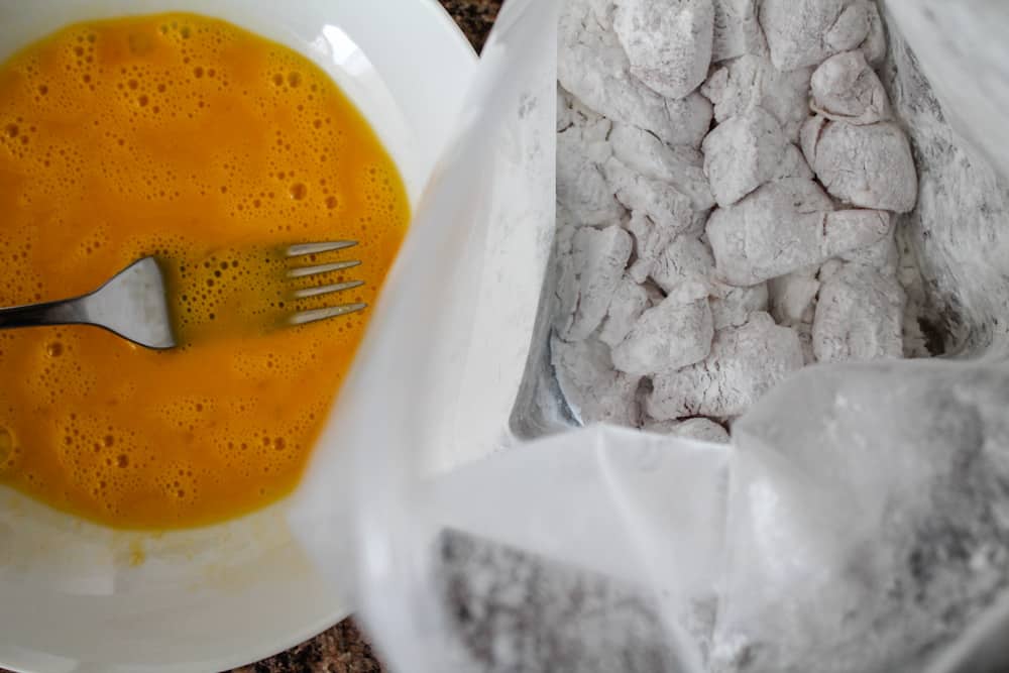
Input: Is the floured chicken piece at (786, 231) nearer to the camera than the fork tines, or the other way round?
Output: floured chicken piece
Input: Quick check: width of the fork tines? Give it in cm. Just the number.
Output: 2.4
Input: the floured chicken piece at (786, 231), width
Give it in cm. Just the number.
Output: 2.3
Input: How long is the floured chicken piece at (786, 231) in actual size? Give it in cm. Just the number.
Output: 4.6
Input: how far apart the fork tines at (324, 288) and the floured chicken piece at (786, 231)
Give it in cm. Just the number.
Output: 15.2
